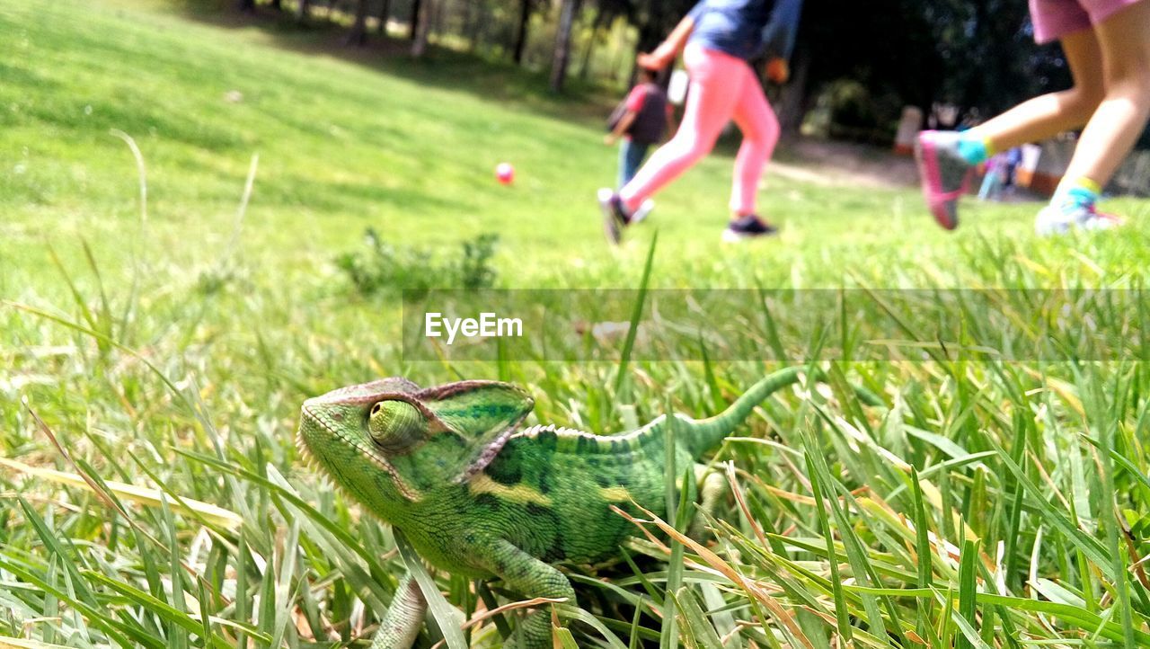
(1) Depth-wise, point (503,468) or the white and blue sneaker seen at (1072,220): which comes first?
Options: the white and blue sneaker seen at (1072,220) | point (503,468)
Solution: point (503,468)
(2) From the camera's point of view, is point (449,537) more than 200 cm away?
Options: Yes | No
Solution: No
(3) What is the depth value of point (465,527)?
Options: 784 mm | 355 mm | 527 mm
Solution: 784 mm
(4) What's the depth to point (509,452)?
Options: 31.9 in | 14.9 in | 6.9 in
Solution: 31.9 in
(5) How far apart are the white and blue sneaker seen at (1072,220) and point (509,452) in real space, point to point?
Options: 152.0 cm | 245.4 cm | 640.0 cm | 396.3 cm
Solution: 152.0 cm
